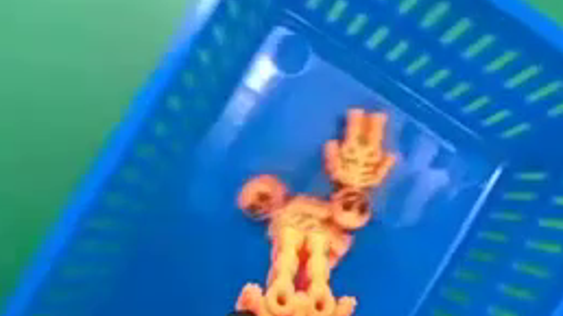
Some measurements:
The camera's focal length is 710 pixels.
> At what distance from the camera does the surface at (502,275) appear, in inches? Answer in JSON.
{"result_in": 7.4}
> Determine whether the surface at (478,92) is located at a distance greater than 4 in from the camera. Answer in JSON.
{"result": true}
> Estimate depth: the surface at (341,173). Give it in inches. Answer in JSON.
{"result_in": 8.1}
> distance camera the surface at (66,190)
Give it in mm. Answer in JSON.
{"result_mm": 205}
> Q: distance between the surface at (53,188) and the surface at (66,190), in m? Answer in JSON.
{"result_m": 0.004}
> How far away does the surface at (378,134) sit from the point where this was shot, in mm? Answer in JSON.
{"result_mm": 208}
